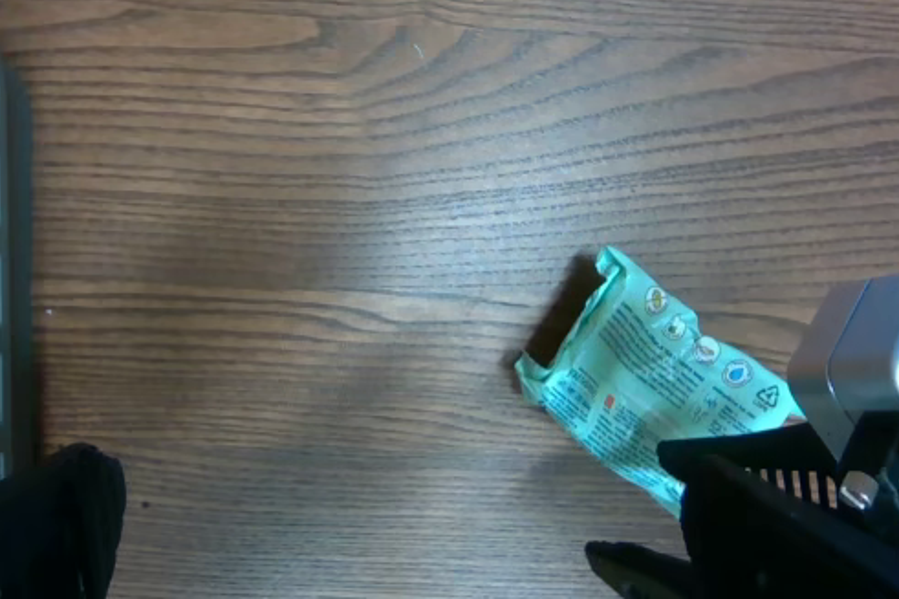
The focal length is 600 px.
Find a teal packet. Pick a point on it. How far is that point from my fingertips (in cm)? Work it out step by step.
Where the fingertips would meet: at (391, 483), depth ≈ 9.5 cm
Teal packet: at (645, 381), depth ≈ 25.0 cm
Ahead = object depth - fingertip depth = 25.0 - 9.5 = 15.5 cm
Right of the fingertips ≈ 10.6 cm
Down from the fingertips ≈ 1.3 cm
Total distance = √(ahead² + right² + down²) = √(15.5² + 10.6² + 1.3²) = 18.8 cm
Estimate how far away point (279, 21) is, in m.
0.265
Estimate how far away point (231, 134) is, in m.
0.264
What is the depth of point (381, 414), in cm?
26.8
